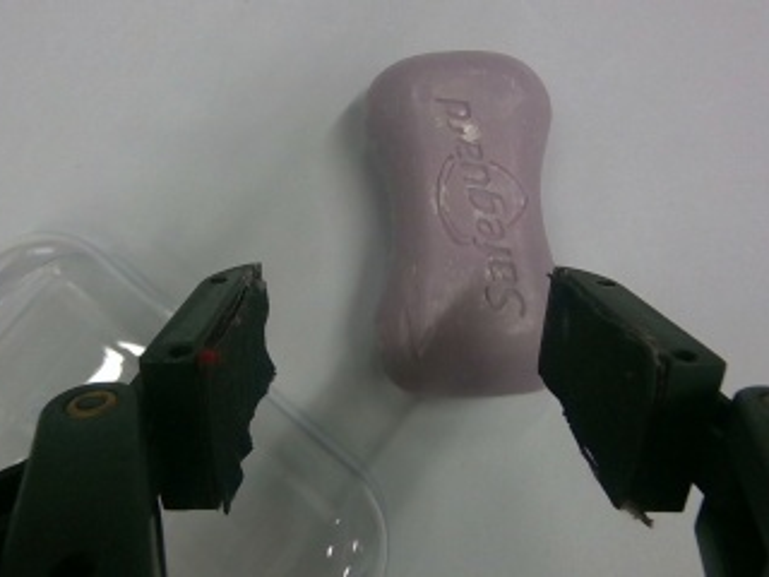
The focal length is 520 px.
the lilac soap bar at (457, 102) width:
3.7 cm
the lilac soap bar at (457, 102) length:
8.9 cm
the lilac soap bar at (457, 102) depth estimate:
13.4 cm
